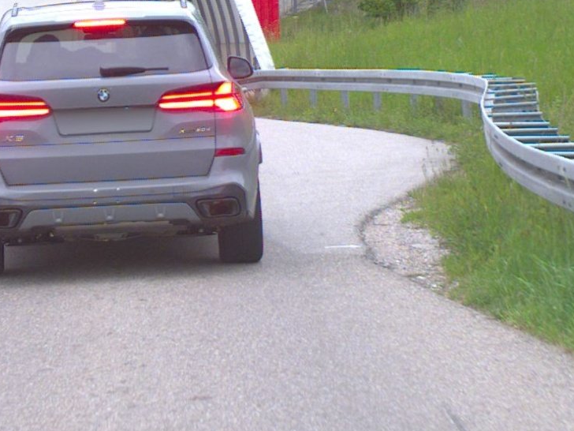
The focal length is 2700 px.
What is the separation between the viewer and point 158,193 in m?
16.3

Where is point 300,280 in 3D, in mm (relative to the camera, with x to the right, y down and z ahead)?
(88, 405, 16972)

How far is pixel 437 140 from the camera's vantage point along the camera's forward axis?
3195cm

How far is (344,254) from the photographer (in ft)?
61.5

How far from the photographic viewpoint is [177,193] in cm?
1637

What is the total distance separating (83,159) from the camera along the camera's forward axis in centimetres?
1636

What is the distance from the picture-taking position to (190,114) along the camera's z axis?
16.4 metres

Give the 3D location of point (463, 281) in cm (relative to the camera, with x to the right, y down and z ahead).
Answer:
(110, 41, 1701)

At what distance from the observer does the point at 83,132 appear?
53.5 ft

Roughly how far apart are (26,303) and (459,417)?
5.89 metres

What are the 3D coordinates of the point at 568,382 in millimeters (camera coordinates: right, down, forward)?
(1234, 725, 11898)

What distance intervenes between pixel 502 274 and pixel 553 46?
22805 millimetres

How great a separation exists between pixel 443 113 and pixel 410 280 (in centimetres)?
1731

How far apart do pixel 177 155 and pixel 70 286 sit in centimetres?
138

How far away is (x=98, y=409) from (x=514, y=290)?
4217 mm

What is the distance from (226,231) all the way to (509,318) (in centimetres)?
256

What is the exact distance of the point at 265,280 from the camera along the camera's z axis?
667 inches

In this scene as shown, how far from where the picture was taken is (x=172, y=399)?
11.9 metres
